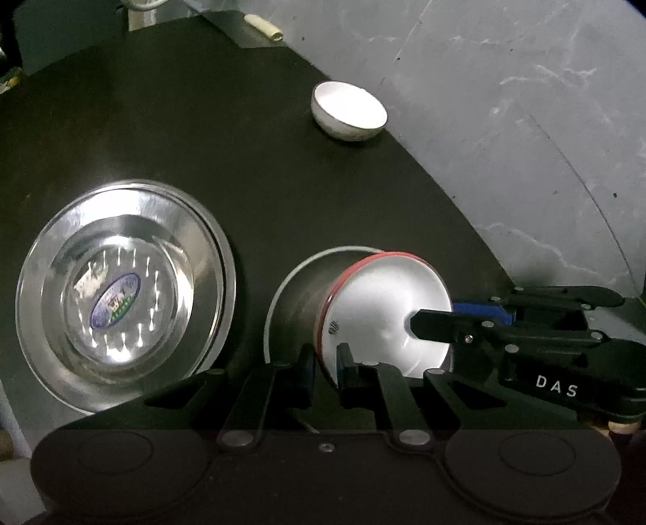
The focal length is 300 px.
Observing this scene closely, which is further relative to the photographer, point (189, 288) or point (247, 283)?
point (247, 283)

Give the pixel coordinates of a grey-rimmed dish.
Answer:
[290, 291]

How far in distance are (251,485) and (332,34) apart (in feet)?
1.47

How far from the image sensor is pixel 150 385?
14.6 cm

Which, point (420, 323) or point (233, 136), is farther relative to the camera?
point (233, 136)

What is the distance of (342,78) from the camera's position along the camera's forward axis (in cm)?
34.8

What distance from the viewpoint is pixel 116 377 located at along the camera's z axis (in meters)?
0.15

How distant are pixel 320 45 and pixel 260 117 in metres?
0.17

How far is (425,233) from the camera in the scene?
11.58 inches

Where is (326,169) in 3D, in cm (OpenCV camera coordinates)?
(-0.2, -10.6, 28.4)

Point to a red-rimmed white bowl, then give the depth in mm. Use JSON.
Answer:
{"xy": [387, 315], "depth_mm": 186}

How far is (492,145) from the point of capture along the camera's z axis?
0.26m

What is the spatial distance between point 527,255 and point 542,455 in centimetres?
31.8

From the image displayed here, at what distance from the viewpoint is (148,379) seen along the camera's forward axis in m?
0.15

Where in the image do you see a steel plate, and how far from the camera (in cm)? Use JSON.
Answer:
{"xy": [125, 299], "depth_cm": 17.3}

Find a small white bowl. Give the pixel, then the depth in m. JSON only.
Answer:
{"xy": [349, 111], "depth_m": 0.298}

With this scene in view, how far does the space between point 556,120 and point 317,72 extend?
12.38 inches

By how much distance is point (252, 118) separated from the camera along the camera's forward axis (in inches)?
11.04

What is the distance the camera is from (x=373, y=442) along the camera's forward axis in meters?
0.06

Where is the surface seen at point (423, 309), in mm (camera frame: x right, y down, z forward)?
(57, 19, 174)

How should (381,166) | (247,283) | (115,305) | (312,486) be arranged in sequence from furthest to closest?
(381,166)
(247,283)
(115,305)
(312,486)
